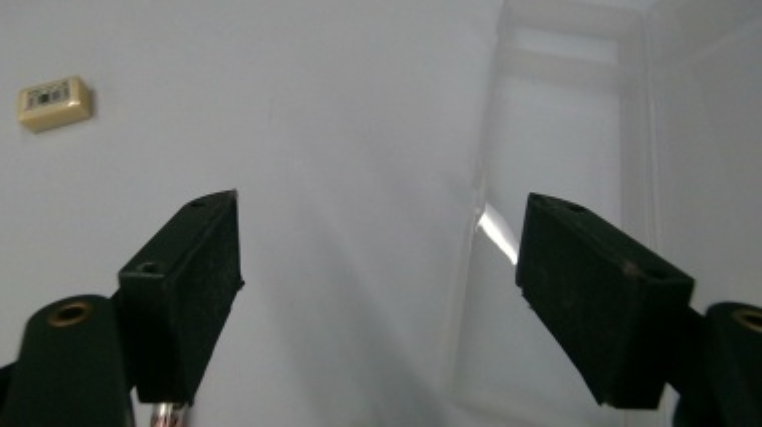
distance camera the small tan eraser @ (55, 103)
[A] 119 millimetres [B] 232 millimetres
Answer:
B
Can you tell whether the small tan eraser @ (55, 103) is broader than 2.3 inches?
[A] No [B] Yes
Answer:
A
